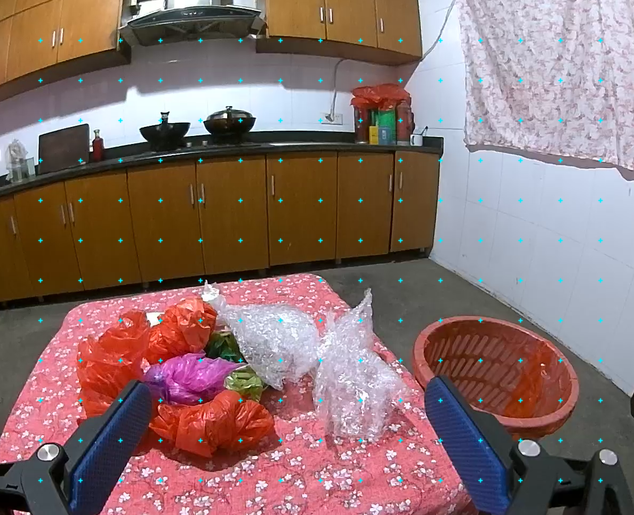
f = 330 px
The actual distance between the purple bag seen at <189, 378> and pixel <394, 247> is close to 1.99 m.
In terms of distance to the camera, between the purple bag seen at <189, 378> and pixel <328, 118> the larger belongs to pixel <328, 118>.
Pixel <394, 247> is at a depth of 2.19 m.
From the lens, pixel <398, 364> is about 0.43 m away.
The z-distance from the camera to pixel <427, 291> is 1.82 m.
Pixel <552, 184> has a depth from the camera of 1.26 m.
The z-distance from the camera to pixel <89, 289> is 1.60 m.
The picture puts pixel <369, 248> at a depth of 2.13 m.
